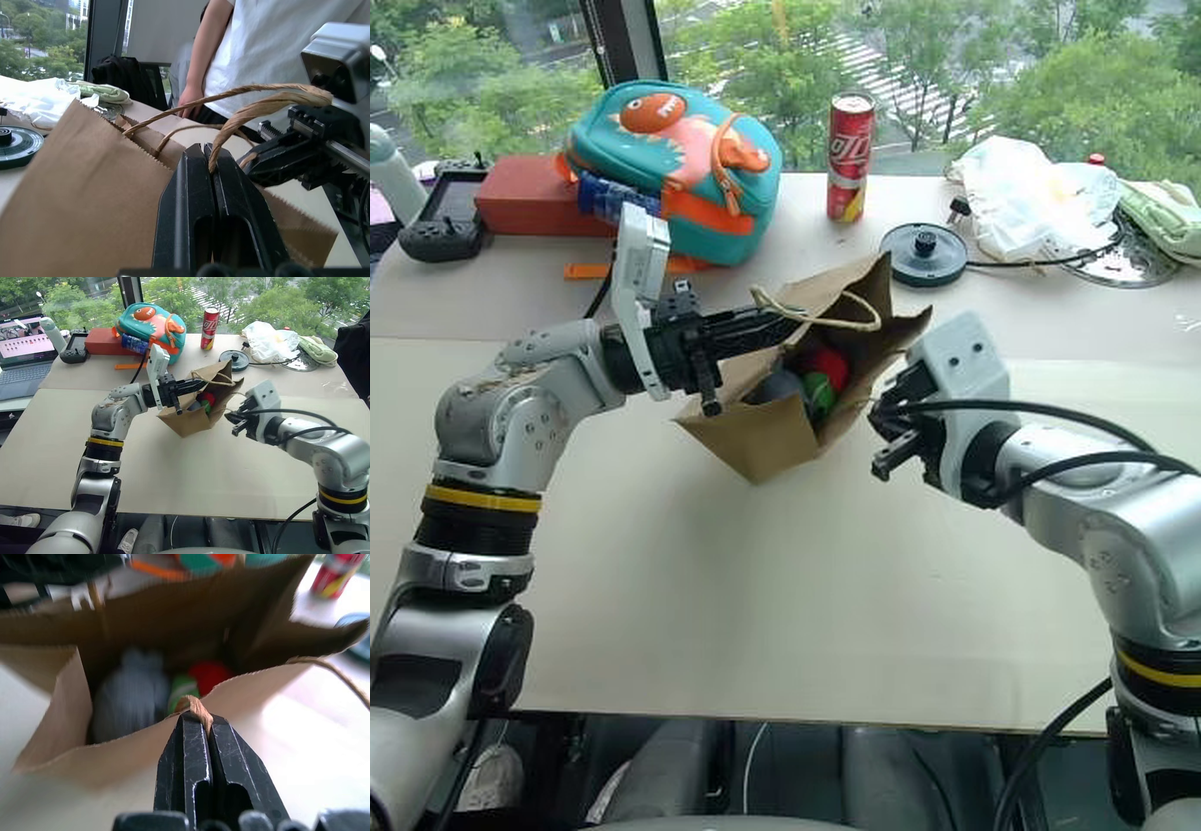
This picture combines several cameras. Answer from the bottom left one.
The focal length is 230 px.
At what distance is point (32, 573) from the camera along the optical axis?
12.6cm

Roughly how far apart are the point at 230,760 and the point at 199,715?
0.022m

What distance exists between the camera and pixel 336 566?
36.8 cm

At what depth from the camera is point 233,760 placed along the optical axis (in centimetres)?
6.3

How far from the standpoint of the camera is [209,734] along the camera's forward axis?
74mm

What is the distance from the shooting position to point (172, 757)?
65mm

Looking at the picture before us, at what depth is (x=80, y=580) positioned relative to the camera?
0.138 meters

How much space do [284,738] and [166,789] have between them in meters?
0.188

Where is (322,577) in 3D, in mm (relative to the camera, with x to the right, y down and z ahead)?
(242, -199, 386)

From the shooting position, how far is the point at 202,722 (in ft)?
0.256

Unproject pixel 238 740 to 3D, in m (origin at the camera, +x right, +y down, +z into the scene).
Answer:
(0.017, 0.015, 0.070)

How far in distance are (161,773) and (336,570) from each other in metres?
0.462

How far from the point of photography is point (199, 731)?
0.073m

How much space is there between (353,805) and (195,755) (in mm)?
191

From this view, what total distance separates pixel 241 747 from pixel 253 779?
0.011 m

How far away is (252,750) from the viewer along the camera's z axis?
0.219 feet

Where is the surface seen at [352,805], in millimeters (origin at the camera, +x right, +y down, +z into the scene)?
(135, 90, 179)
